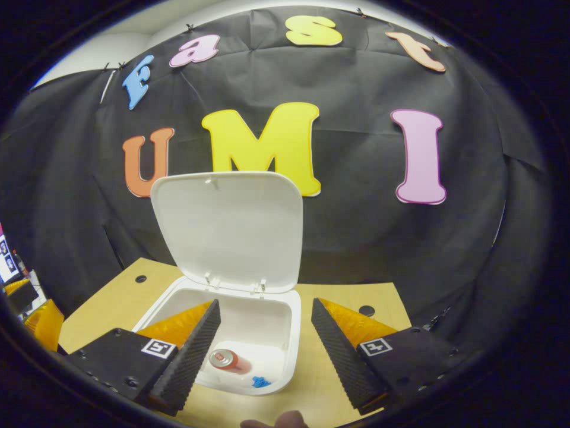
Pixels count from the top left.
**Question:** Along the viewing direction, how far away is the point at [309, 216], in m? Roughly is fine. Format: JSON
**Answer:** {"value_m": 0.53}

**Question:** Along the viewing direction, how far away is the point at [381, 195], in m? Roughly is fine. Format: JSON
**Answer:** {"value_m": 0.47}

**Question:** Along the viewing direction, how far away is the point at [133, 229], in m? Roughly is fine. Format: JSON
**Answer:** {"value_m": 0.66}

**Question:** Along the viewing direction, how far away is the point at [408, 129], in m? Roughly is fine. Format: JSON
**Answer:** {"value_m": 0.38}

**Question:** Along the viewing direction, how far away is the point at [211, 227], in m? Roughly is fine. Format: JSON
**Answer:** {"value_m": 0.21}

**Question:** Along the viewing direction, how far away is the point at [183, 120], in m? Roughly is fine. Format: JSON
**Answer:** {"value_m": 0.50}

